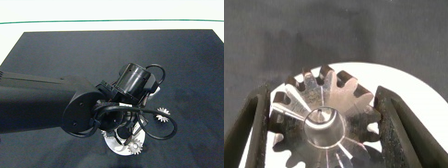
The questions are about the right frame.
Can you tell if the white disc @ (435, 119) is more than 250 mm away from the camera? no
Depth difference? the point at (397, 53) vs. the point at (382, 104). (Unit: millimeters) around 56 mm
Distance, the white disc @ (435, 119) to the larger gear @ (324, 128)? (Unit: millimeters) around 77 mm
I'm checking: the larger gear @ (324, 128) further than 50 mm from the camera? yes
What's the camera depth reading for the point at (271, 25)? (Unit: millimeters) around 159 mm
